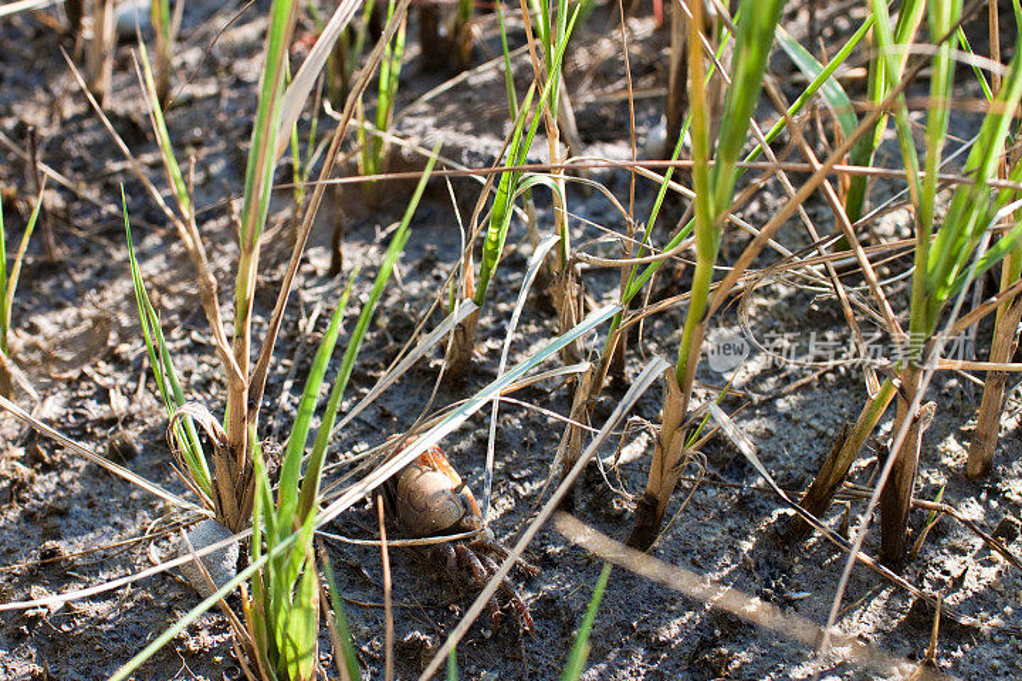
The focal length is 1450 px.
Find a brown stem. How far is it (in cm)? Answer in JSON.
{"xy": [662, 467], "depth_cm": 33.8}
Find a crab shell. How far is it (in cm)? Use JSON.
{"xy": [433, 498], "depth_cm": 35.5}
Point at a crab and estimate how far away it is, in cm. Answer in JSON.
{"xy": [452, 514], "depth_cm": 35.4}
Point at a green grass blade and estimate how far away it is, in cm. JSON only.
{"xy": [305, 416], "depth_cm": 29.4}
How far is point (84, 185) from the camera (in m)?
0.508
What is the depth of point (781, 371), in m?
0.413
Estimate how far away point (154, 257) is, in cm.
47.5
